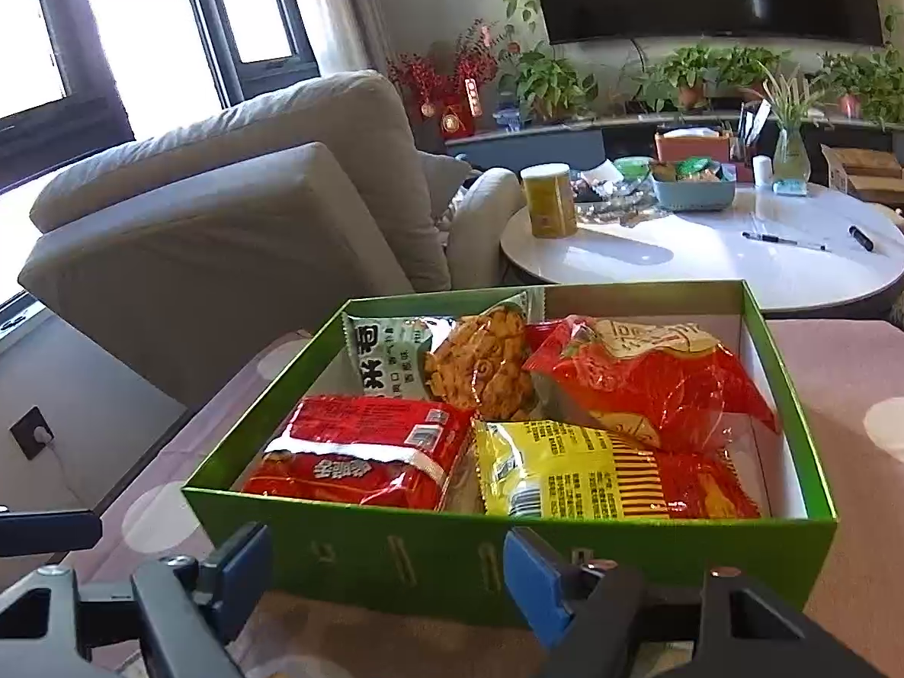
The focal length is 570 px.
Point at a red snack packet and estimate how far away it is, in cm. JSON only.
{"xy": [353, 451], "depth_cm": 26.1}
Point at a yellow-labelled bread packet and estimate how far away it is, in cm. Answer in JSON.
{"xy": [543, 469], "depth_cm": 23.4}
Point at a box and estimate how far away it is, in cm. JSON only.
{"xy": [400, 561], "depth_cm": 22.4}
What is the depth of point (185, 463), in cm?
40.6
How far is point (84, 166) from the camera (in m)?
0.675
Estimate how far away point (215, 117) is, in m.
0.617
